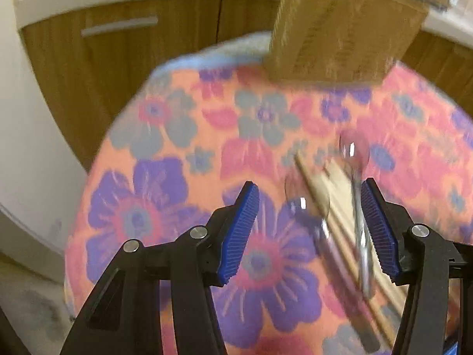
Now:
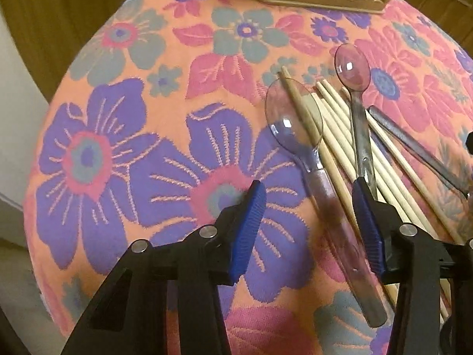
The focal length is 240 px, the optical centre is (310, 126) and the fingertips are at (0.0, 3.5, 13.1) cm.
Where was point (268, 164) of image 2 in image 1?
[288, 233]
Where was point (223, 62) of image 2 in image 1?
[248, 146]
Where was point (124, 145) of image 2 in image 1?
[170, 212]
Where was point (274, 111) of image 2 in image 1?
[292, 189]
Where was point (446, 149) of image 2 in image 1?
[435, 210]
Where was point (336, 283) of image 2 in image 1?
[339, 319]
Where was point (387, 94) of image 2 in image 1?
[384, 166]
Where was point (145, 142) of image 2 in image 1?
[188, 211]
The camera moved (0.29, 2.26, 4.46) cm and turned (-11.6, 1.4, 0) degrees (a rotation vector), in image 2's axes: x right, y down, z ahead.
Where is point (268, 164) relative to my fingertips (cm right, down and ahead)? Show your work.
In image 1: (288, 233)
Lens distortion: too large to triangulate
Depth by eye ≈ 13.9 cm
Right of the camera = (x - centre x) * depth / focal length = (268 - 310) * 13.9 / 240 = -2.4 cm
Down from the camera = (y - centre y) * depth / focal length = (164 - 126) * 13.9 / 240 = 2.2 cm
Offset = (right, down, depth) - fingertips = (-2.4, 2.2, 13.9) - (0.0, 3.5, 13.1) = (-2.4, -1.3, 0.8) cm
Is that point where the fingertips would close? maybe
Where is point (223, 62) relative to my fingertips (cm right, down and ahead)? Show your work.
In image 1: (248, 146)
Lens distortion: too large to triangulate
Depth by eye ≈ 16.7 cm
Right of the camera ≈ -6.5 cm
Down from the camera ≈ -4.8 cm
Offset = (right, down, depth) - fingertips = (-6.5, -4.8, 16.7) - (0.0, 3.5, 13.1) = (-6.5, -8.3, 3.6) cm
Is that point where the fingertips would close? no
